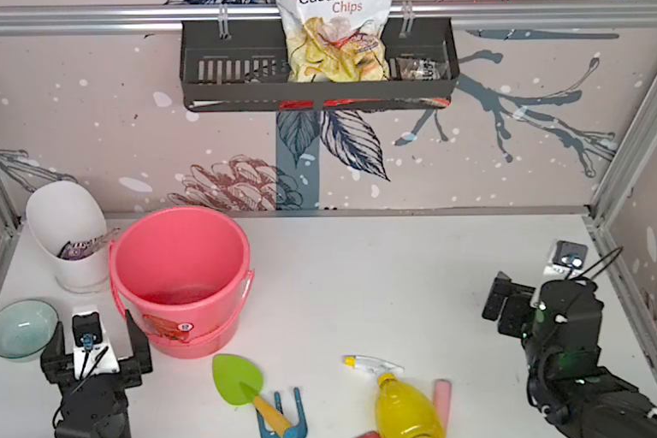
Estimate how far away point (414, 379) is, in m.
0.981
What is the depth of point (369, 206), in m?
1.272
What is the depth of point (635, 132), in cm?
113.5
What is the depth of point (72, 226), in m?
1.058
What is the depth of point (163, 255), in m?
0.971
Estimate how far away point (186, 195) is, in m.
1.250
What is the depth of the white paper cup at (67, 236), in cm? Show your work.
Physical size ≈ 19.9 cm
Edge pixels: (67, 180), (67, 292)
Size in the image = 292 − 180 = 112 px
Focal length ≈ 620 px
Distance from the camera = focal length × physical size ÷ size in the image = 620 × 19.9 ÷ 112 = 110.2 cm
